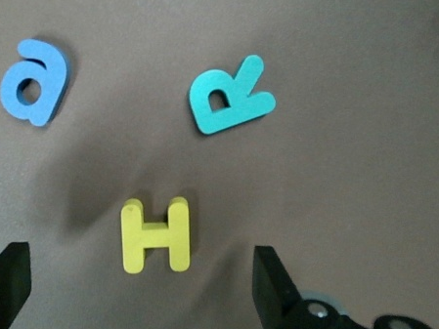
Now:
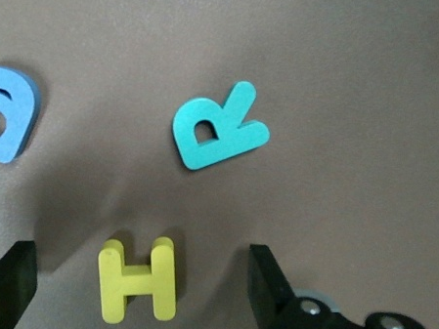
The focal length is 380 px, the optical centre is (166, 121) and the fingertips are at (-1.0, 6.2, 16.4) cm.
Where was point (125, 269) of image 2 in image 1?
[144, 224]
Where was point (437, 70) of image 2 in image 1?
[426, 49]
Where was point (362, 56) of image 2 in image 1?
[359, 34]
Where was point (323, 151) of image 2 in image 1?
[323, 120]
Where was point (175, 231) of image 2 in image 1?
[190, 191]
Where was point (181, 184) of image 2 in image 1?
[196, 147]
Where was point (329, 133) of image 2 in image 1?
[329, 104]
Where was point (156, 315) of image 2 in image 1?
[172, 267]
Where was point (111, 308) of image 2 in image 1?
[132, 260]
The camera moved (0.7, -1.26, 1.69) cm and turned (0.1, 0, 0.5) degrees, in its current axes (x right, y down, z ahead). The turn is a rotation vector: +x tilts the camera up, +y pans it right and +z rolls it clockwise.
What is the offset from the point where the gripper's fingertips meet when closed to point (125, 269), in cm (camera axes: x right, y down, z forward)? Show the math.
Same point in image 1: (144, 224)
Lens distortion: small
With the camera's turn undone = (144, 224) rotated by (-0.1, 0, -0.5) degrees = (145, 225)
Shift in y = 225 − 269 = -44 px
Pixels from centre = 225 − 121 = 104 px
Depth = (focal length × move down − pixels from centre × move ahead) / shift = (380 × (-1.26) − 104 × 1.69) / (-44) = (-478.8 − 175.76) / (-44) = -654.56 / (-44) = 14.9 cm
Right of the camera = (x − centre x) × depth / focal length = (125 − 166) × 14.9 / 380 = -1.6 cm
Down from the camera = (y − centre y) × depth / focal length = (269 − 121) × 14.9 / 380 = 5.8 cm
Offset = (right, down, depth) − fingertips = (-1.6, 5.8, 14.9) − (-1.0, 6.2, 16.4) = (-0.6, -0.4, -1.5) cm
Would closing now pinch that exact spot? yes
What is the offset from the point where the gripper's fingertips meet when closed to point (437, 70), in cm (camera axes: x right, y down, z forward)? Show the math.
Same point in image 1: (426, 49)
Lens distortion: small
With the camera's turn undone = (426, 49) rotated by (-0.1, 0, -0.5) degrees = (425, 47)
Shift in y = 47 − 70 = -23 px
Pixels from centre = 47 − 121 = -74 px
Depth = (focal length × move down − pixels from centre × move ahead) / shift = (380 × (-1.26) − (-74) × 1.69) / (-23) = (-478.8 − (-125.06)) / (-23) = -353.74 / (-23) = 15.4 cm
Right of the camera = (x − centre x) × depth / focal length = (437 − 166) × 15.4 / 380 = 11.0 cm
Down from the camera = (y − centre y) × depth / focal length = (70 − 121) × 15.4 / 380 = -2.1 cm
Offset = (right, down, depth) − fingertips = (11.0, -2.1, 15.4) − (-1.0, 6.2, 16.4) = (12.0, -8.3, -1.0) cm
Would closing now pinch that exact spot? no
